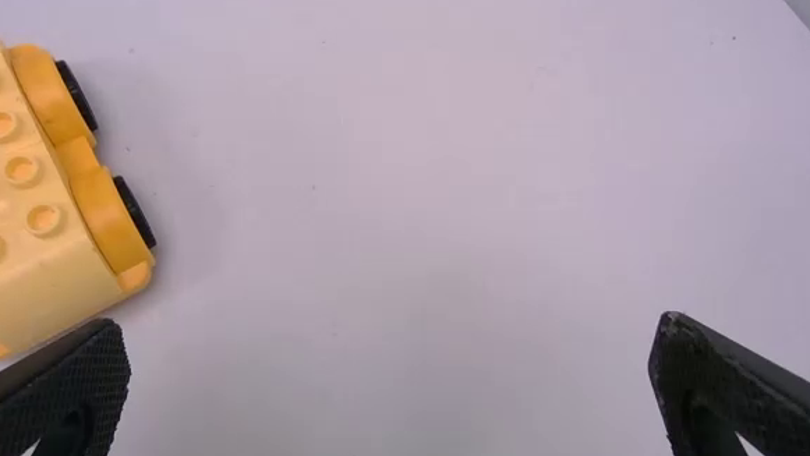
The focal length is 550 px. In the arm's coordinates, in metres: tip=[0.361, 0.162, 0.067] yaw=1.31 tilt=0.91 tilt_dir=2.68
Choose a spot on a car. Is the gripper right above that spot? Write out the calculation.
Car: at (18, 195)
Where the gripper would land: (316, 373)
Offset right in the image: about -0.090 m
Offset up in the image: about 0.044 m
Image right, in the arm's axes = (cos(yaw), sin(yaw)) = (cos(1.31), sin(1.31)) = (0.258, 0.966)
Image up, in the arm's axes = (-sin(yaw), cos(yaw)) = (-0.966, 0.258)
Move = offset right * image right + offset up * image up = -0.090 * (0.258, 0.966) + 0.044 * (-0.966, 0.258) = (-0.066, -0.076) m
Target = tip + move = (0.361, 0.162) + (-0.066, -0.076) = (0.295, 0.086) m
Distance to move = sqrt((-0.066)^2 + (-0.076)^2) = 0.101 m
Lined up (within 0.02 m)? 0.101 >= 0.02, so no
